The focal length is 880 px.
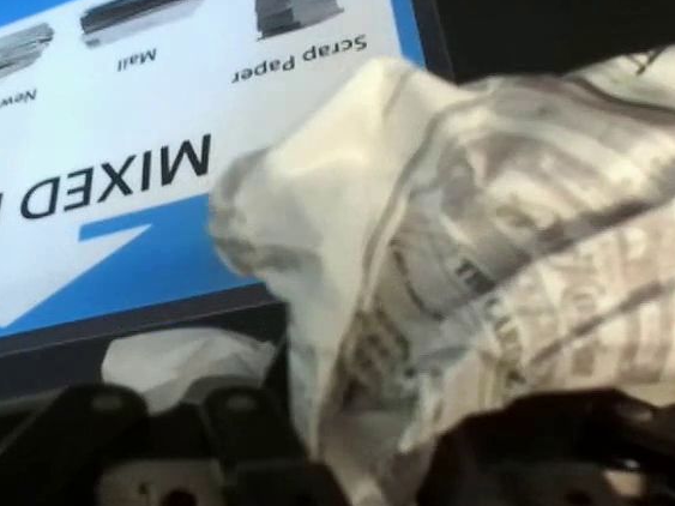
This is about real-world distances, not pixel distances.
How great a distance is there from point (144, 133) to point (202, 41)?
0.150ft

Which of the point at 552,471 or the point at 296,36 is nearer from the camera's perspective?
the point at 552,471

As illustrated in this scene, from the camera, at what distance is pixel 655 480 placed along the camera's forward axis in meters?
0.13

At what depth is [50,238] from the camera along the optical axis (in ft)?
0.91

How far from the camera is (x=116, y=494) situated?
11.0 centimetres

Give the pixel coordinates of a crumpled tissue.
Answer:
(579, 235)

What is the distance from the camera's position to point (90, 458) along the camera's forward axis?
10.8cm

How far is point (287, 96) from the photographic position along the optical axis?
28.7 cm

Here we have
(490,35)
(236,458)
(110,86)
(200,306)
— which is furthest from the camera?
(110,86)

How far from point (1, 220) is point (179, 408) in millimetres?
186

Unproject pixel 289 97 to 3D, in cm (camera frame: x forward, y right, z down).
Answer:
(28.6, -1.6, -5.0)

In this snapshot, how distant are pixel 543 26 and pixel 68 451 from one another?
0.21m

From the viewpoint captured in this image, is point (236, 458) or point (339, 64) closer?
point (236, 458)

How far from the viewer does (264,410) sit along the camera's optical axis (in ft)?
0.41

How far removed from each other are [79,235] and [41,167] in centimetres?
4.2

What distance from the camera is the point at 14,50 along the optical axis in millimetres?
350

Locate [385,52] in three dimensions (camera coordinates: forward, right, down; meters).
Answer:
(0.287, 0.015, -0.064)

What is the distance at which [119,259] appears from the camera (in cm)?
26.4
